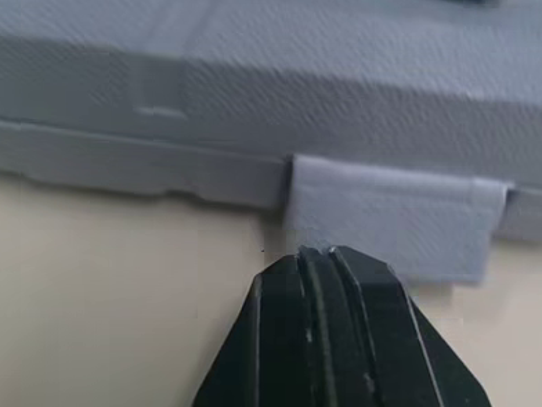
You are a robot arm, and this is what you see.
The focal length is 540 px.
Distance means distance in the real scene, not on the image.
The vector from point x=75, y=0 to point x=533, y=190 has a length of 0.08m.
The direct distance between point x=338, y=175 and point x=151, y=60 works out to 0.04m.
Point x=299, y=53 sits 0.08m from the camera.
